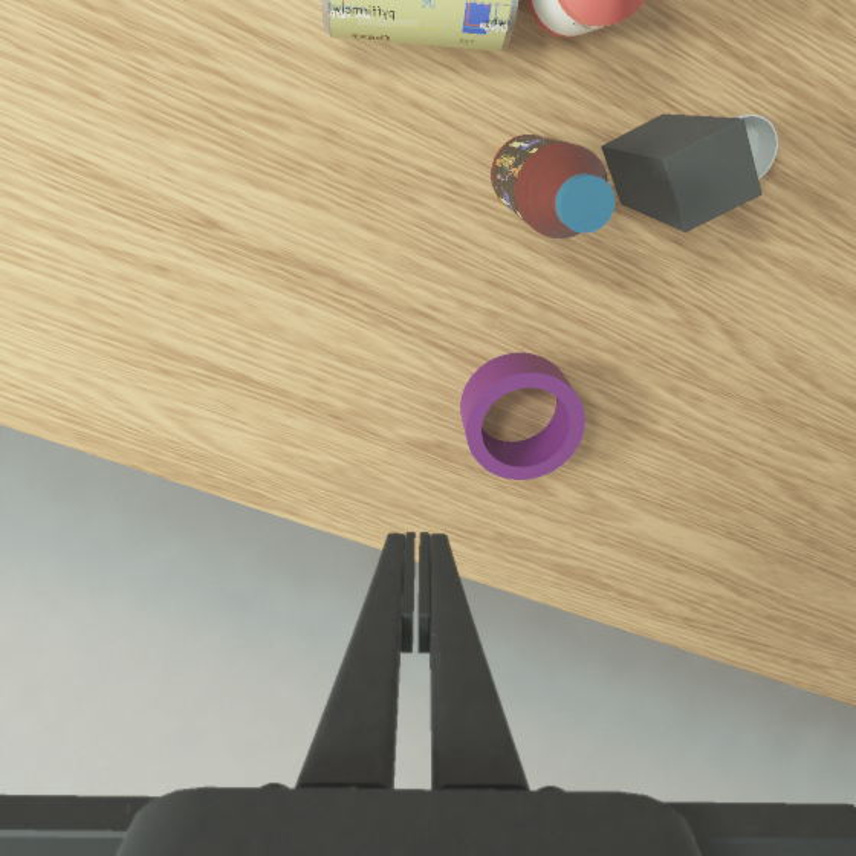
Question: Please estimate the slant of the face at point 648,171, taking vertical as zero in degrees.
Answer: 0

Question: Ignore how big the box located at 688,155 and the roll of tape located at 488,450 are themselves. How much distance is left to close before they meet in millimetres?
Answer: 140

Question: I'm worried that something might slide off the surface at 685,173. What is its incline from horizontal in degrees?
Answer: 0

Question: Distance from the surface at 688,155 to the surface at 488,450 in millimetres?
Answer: 276

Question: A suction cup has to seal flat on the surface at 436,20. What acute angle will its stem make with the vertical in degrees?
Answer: 40

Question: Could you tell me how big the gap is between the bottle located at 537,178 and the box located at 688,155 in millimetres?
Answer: 32

